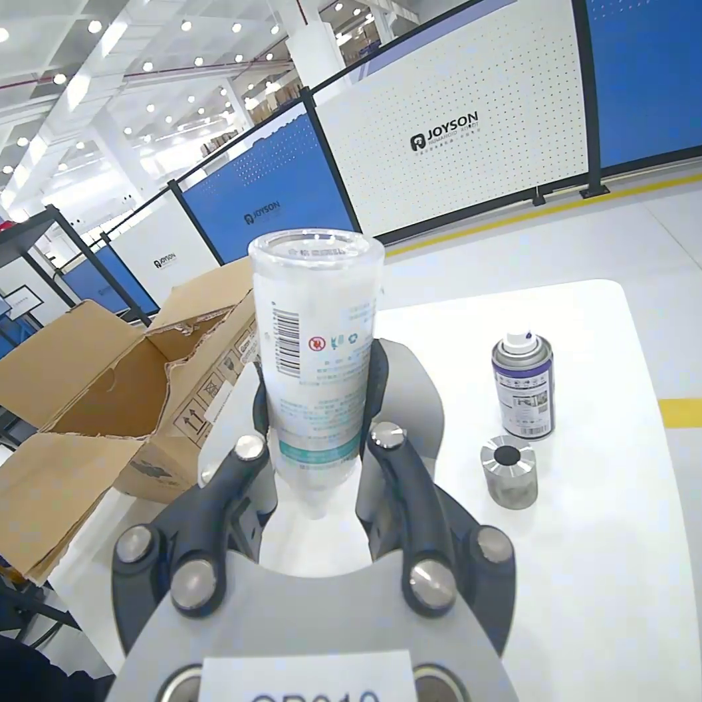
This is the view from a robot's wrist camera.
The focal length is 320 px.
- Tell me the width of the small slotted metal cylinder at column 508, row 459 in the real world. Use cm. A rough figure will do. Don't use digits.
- Four centimetres.
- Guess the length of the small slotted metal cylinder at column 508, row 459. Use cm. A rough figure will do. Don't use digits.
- Six centimetres.
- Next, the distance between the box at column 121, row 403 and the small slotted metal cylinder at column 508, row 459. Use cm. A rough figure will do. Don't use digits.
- Fifty-eight centimetres.
